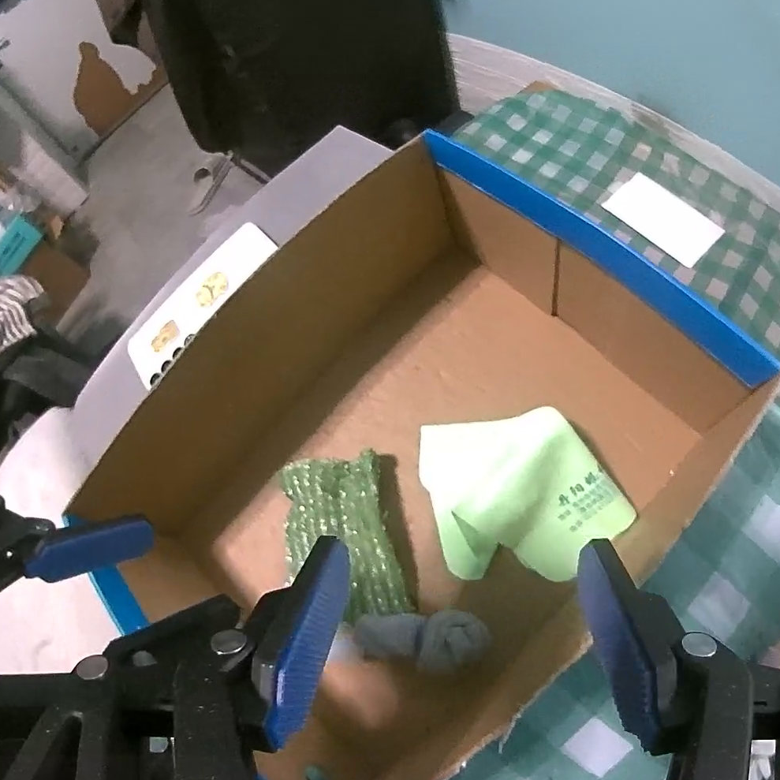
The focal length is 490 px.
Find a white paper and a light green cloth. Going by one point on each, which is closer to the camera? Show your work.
White paper: at (646, 206), depth ≈ 73.5 cm
Light green cloth: at (519, 483), depth ≈ 25.5 cm
Depths: 25.5 < 73.5
Closer to the camera: light green cloth
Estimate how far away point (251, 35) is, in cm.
58.0
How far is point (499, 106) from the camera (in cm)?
81.5
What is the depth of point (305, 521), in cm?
28.7
